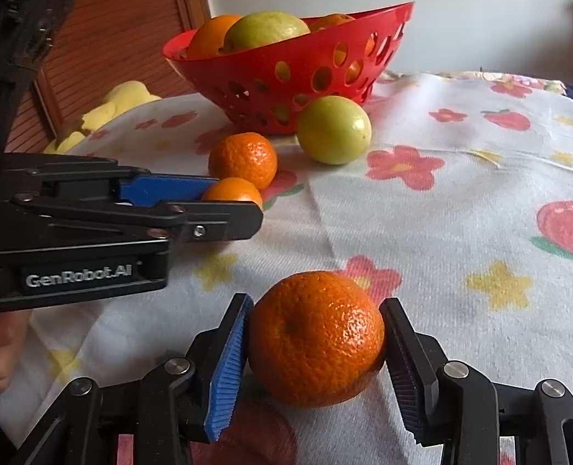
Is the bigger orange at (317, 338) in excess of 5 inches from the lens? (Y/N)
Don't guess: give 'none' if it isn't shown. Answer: N
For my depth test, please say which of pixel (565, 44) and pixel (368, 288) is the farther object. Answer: pixel (565, 44)
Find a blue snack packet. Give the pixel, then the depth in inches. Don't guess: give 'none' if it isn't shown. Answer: none
